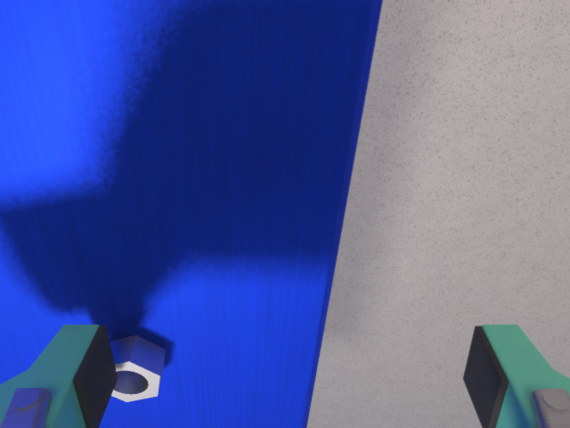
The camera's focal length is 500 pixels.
Point (470, 98) sits 41 inches from the camera.
Comparing point (396, 363) and point (262, 325), the more distant object is point (396, 363).
As the crow flies, the nut at pixel (141, 362) to point (326, 228) is 2 inches.
